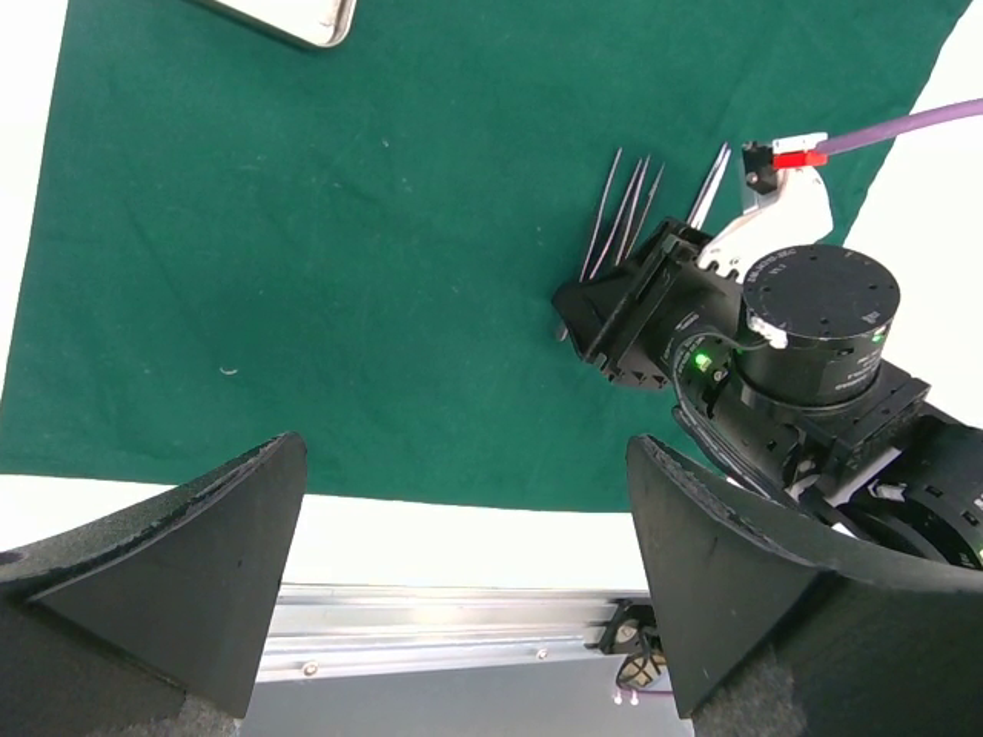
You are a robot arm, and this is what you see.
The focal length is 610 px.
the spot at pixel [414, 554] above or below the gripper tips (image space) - Below.
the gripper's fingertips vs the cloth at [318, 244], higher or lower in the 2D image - Lower.
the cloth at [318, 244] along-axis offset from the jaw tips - 19 cm.
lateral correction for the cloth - Left.
